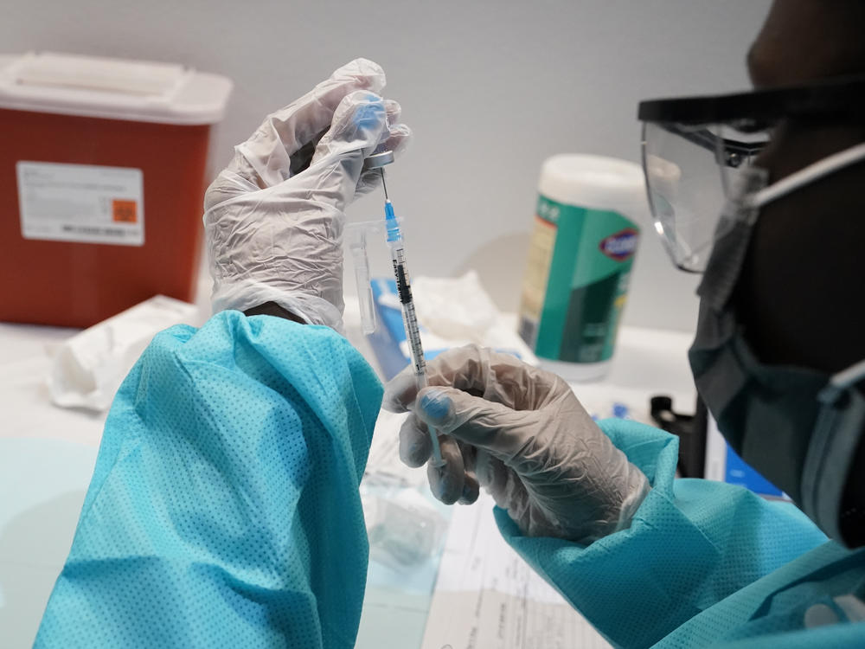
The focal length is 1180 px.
Prompt: Taking 1.1 metres as the threshold, is the white latex glove at 297,196 beyond it from the camera?
A) No
B) Yes
Response: A

Prompt: Estimate the distance between the camera and pixel 179,221.
A) 1.84 metres
B) 0.95 metres
Response: B

Prompt: Roughly how far is the disinfecting wipes canister at 580,261 from the canister lid at 595,183 in the actual scene?
A) 0.15 metres
B) 0.07 metres
C) 0.03 metres
D) 0.01 metres
Response: B

Prompt: distance camera the canister lid at 595,183
A) 0.94 metres
B) 0.23 metres
C) 0.46 metres
Response: A

